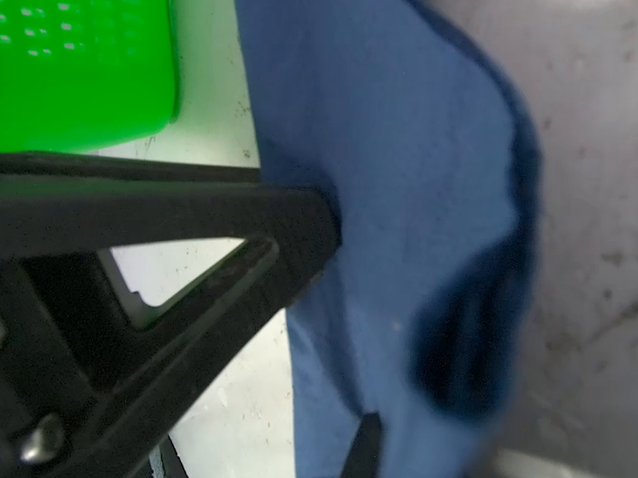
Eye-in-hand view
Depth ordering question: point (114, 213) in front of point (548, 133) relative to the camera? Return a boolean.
false
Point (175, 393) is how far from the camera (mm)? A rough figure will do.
92 mm
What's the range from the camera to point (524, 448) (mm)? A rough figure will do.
76 mm
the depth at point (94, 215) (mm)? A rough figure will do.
81 mm
